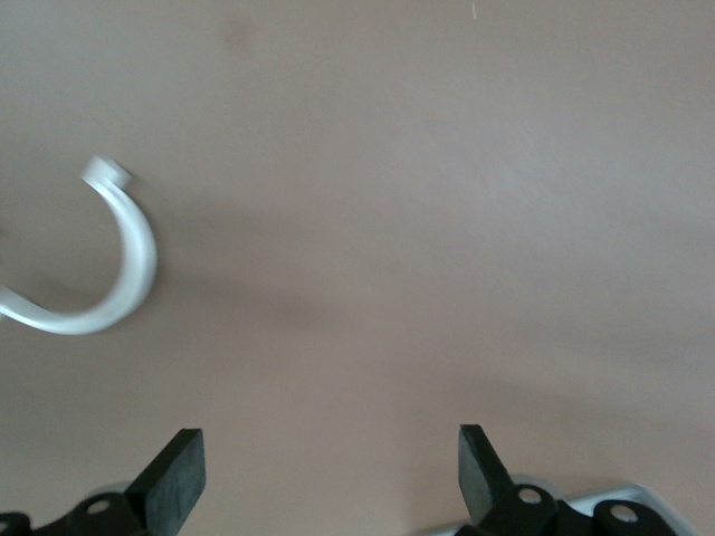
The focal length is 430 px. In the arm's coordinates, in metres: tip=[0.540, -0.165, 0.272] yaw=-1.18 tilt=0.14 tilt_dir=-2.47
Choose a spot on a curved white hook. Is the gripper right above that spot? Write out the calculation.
Curved white hook: at (136, 273)
Spot straight below the gripper: (339, 273)
Offset right in the image ~ -0.197 m
Offset up in the image ~ 0.008 m
Image right, in the arm's axes = (cos(yaw), sin(yaw)) = (cos(-1.18), sin(-1.18)) = (0.381, -0.925)
Image up, in the arm's axes = (-sin(yaw), cos(yaw)) = (0.925, 0.381)
Move = offset right * image right + offset up * image up = -0.197 * (0.381, -0.925) + 0.008 * (0.925, 0.381) = (-0.068, 0.185) m
New position = tip + move = (0.540, -0.165) + (-0.068, 0.185) = (0.472, 0.020) m
Length of the move = sqrt((-0.068)**2 + 0.185**2) = 0.197 m
Lined up (within 0.02 m)? 0.197 >= 0.02, so no
